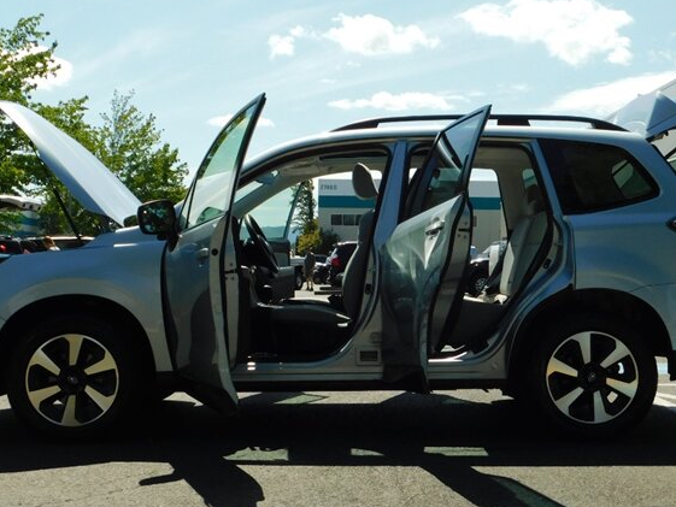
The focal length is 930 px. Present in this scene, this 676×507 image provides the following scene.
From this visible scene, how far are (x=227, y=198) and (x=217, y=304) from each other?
57cm

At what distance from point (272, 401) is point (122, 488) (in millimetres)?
2726

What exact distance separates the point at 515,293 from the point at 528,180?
90 cm

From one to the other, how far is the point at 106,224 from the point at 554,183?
2.72 metres

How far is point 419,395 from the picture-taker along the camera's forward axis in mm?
7420

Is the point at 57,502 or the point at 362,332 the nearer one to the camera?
the point at 57,502

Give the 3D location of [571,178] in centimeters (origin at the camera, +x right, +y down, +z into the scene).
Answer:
(141, -45, 556)

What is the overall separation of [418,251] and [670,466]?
69.6 inches

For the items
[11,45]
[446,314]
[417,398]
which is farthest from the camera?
[11,45]

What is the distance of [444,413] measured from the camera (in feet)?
21.5

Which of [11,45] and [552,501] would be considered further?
[11,45]

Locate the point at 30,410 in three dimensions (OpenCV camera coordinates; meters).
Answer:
(-1.74, 0.89, 5.30)

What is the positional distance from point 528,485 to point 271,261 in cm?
292

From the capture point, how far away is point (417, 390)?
17.1 ft

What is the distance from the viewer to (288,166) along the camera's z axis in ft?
19.6

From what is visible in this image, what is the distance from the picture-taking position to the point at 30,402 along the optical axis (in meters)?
5.29

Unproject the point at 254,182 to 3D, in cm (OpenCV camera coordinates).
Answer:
(-54, -46, 600)

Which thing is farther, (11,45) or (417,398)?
(11,45)

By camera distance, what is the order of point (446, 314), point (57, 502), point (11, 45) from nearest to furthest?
point (57, 502)
point (446, 314)
point (11, 45)

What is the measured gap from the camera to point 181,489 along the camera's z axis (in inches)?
174

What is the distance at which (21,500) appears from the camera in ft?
13.9

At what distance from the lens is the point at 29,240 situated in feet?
45.6

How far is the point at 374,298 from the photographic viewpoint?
536 centimetres
